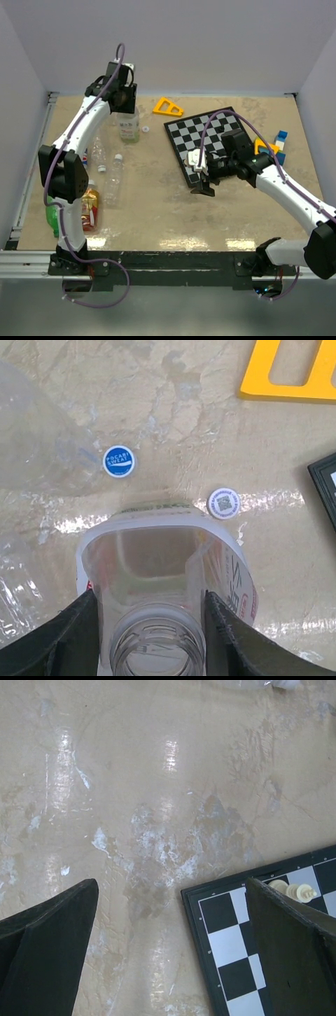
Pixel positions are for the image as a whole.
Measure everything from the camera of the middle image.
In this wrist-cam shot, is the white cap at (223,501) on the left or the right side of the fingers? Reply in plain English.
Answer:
In the photo, the white cap at (223,501) is found to the right of the gripper.
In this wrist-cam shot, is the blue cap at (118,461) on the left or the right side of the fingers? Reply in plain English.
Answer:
In the photo, the blue cap at (118,461) is found to the left of the gripper.
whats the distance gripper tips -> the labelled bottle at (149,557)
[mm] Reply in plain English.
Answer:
The labelled bottle at (149,557) is located 20 millimetres from the end effector's fingertips.
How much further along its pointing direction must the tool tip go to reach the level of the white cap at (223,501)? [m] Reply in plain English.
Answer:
The axial distance from the jaws to the white cap at (223,501) is 0.148 metres.
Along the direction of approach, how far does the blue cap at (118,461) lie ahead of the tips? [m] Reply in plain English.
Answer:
The blue cap at (118,461) lies ahead of the gripper tips, along the gripper axis, by 0.173 metres.
